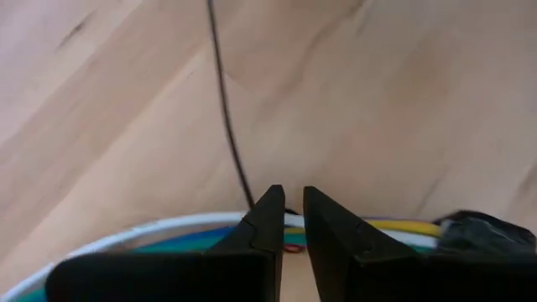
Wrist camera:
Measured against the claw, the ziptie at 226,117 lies left.
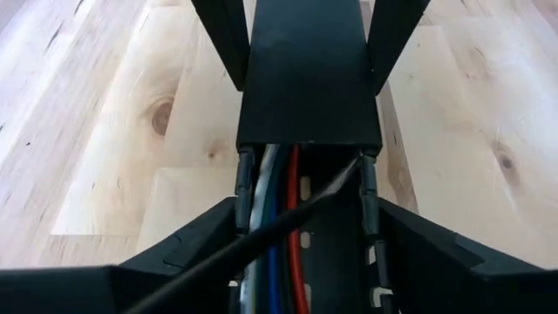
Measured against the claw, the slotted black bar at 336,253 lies right.
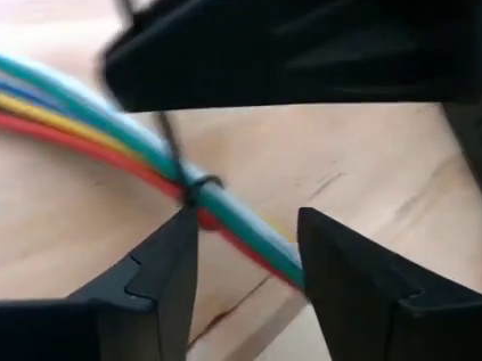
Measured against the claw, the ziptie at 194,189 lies left.
